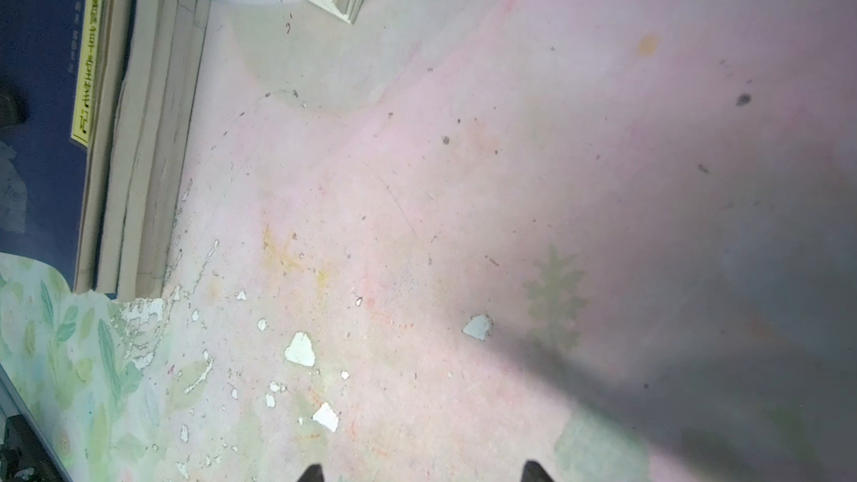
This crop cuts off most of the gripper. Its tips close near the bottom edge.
What is the remaining forward travel for the fingers to reach the yellow title label?
[A] 149 millimetres
[B] 296 millimetres
-> A
By how much, and which way, is the yellow title label off to the side of the gripper?
[A] right by 160 millimetres
[B] left by 160 millimetres
-> B
